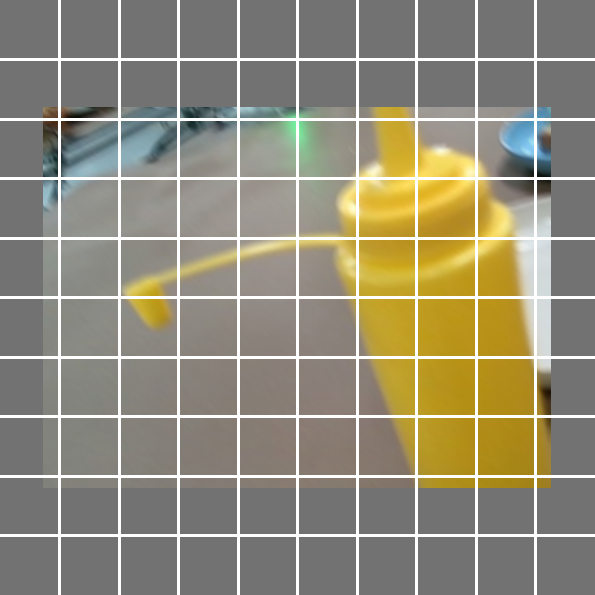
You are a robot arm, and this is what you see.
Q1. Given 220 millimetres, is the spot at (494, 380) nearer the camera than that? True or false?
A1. True.

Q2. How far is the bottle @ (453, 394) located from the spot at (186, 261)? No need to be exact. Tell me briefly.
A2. Straight line: 489 millimetres.

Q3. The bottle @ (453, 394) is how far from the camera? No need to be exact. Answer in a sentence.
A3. The depth is 162 millimetres.

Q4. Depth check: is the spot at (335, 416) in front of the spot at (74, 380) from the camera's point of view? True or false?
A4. True.

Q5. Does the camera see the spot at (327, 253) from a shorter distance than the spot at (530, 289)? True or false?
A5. False.

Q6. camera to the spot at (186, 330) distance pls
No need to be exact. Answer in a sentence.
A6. Its depth is about 493 millimetres.

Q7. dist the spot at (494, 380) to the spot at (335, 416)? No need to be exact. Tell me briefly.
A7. Best guess: 182 millimetres.

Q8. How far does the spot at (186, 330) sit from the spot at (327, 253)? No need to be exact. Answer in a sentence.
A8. The distance is about 129 millimetres.

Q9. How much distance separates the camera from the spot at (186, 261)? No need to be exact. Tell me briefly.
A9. 627 millimetres or so.

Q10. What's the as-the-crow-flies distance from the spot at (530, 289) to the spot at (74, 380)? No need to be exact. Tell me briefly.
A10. Just about 326 millimetres.

